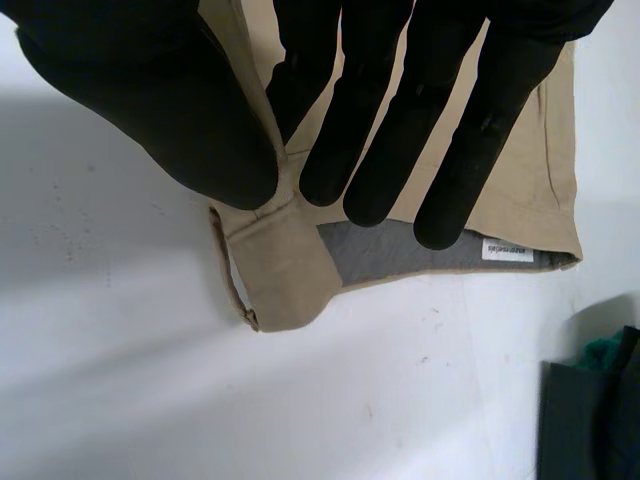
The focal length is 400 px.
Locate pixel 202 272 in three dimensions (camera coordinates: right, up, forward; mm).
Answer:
(-56, -18, 194)

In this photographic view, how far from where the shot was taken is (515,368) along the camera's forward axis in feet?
1.068

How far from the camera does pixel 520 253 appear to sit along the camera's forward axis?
0.330 m

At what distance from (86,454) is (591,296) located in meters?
0.451

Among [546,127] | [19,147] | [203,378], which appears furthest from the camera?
[546,127]

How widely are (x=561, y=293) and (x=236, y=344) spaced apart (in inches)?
12.69

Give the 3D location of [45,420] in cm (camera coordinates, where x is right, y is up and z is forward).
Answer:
(-10.8, -7.4, 15.6)

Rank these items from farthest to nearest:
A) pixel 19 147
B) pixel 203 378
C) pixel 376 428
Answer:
pixel 376 428 > pixel 203 378 > pixel 19 147

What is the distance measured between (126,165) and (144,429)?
0.119 m

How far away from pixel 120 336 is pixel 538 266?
0.333 metres

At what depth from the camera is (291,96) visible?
134 mm

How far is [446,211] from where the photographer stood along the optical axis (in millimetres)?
121

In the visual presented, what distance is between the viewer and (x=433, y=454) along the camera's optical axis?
0.887ft

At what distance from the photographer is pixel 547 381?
35.0cm

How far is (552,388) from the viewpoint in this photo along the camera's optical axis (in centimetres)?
33.0

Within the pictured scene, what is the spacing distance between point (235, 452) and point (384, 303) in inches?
4.79

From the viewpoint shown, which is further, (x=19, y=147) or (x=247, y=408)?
(x=247, y=408)

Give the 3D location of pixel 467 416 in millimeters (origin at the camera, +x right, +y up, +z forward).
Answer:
(112, -134, 291)

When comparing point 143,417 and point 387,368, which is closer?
point 143,417

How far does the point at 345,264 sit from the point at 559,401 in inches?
9.33

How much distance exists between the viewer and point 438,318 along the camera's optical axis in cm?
28.0

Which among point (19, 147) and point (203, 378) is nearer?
point (19, 147)

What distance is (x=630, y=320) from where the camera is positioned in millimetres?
451
